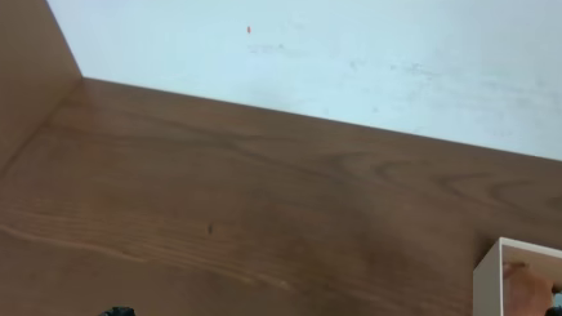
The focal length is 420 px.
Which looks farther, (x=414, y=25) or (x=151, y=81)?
(x=151, y=81)

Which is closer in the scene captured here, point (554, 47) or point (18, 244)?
point (554, 47)

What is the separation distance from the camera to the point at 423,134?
2.545 ft

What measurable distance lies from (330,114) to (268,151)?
141mm

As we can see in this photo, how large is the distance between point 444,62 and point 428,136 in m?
0.169

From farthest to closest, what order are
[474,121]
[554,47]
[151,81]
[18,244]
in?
[151,81], [474,121], [18,244], [554,47]

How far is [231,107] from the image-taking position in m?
0.832

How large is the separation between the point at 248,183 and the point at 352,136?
218 mm

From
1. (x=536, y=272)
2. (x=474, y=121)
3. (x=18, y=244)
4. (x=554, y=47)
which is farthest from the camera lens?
(x=474, y=121)

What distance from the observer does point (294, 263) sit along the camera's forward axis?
24.15 inches

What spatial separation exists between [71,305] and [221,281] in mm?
197

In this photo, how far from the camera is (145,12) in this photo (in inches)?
28.42

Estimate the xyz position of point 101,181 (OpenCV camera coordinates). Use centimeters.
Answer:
(-29.0, 3.9, 71.9)

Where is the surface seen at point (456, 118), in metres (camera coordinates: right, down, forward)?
(0.314, -0.072, 0.721)

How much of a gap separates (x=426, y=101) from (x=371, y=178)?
0.541 ft

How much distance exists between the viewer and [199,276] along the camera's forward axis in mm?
604

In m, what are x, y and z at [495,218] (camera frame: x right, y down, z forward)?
(0.358, 0.100, 0.656)

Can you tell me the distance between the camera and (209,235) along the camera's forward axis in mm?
648

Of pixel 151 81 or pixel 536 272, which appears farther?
pixel 151 81

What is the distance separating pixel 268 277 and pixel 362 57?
1.234ft

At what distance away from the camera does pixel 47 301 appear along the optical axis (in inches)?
23.16

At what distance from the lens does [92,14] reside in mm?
752

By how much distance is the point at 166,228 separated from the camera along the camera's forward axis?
2.155 ft
